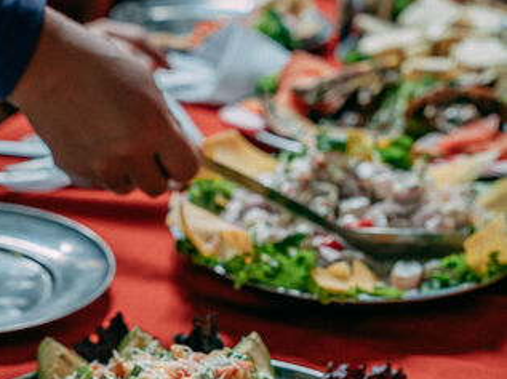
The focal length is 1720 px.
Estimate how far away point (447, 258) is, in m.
1.437
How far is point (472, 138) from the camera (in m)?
1.736
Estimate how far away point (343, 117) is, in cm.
183.9
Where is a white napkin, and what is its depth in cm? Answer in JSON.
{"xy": [223, 66], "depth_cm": 190.0}
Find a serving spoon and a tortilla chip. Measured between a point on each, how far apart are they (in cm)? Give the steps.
Serving spoon: pixel (349, 237), depth ≈ 145.3 cm
Tortilla chip: pixel (207, 231), depth ≈ 146.4 cm
Difference in the image plane ≈ 12.0 cm
Depth difference = 146.4 − 145.3 = 1.1 cm
Total distance = √(difference in the image plane² + depth difference²) = √(12.0² + 1.1²) = 12.1 cm
